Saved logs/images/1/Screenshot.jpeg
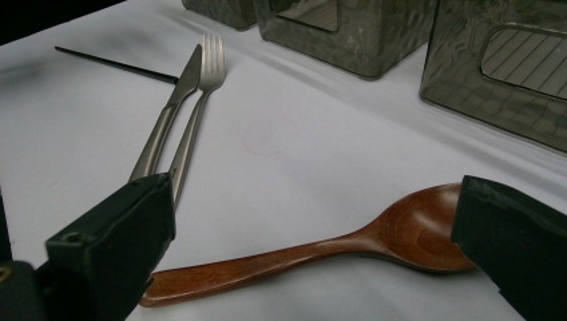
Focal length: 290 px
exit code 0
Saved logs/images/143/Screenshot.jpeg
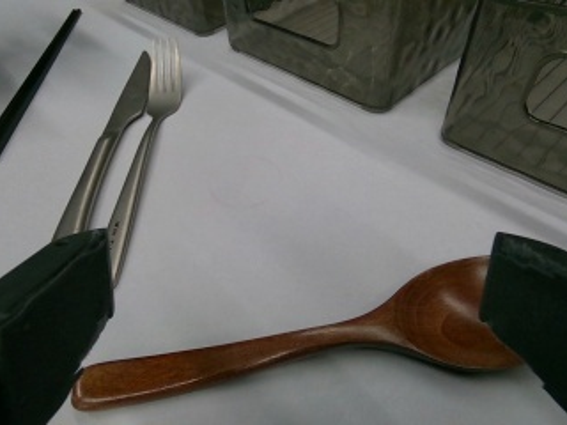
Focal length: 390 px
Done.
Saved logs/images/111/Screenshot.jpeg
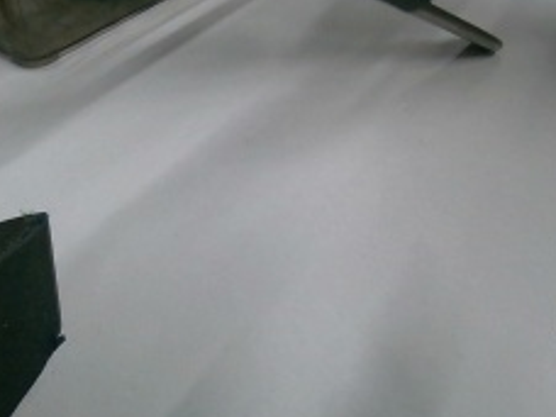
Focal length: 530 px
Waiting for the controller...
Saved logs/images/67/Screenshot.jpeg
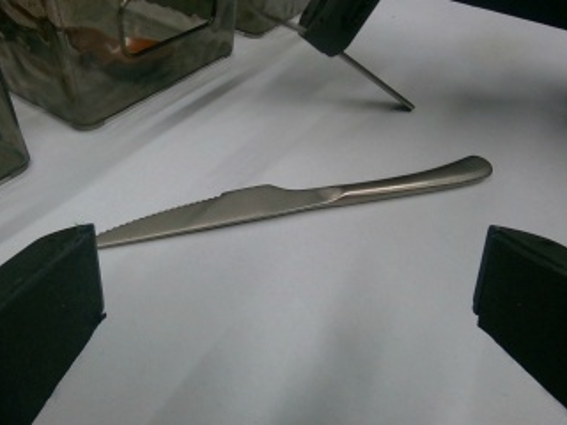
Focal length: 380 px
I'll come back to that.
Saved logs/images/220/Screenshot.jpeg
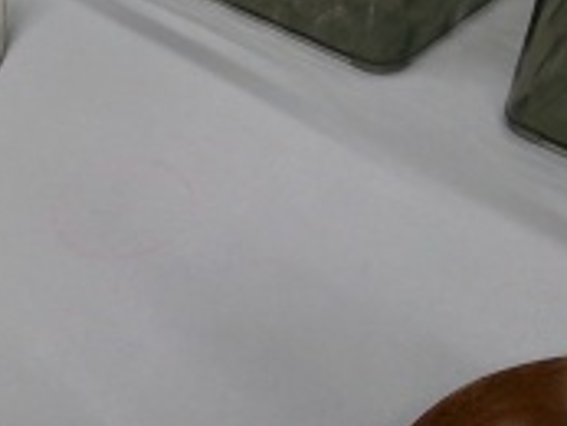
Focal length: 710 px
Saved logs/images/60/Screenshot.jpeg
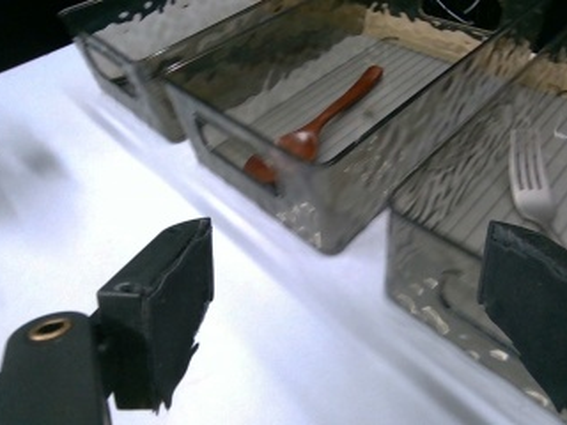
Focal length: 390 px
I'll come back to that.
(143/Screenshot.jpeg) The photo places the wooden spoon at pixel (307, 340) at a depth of 14 cm.
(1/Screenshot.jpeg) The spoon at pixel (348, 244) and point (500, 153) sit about 11 cm from each other.
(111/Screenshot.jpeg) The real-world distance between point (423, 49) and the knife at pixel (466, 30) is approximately 2 cm.
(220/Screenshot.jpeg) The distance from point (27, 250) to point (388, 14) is 13 cm.
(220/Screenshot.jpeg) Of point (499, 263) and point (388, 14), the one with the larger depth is point (388, 14).
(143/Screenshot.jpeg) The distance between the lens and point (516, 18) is 16 cm.
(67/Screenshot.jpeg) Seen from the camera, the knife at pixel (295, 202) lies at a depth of 19 cm.
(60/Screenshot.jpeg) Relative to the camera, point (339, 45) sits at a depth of 39 cm.
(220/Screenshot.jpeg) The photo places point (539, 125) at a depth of 21 cm.
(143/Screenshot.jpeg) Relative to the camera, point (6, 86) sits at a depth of 29 cm.
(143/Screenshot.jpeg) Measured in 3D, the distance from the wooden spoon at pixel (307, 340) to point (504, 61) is 15 cm.
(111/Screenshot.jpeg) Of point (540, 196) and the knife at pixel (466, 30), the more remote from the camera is the knife at pixel (466, 30).
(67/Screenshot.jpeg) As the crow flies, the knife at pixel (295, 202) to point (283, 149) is 5 cm.
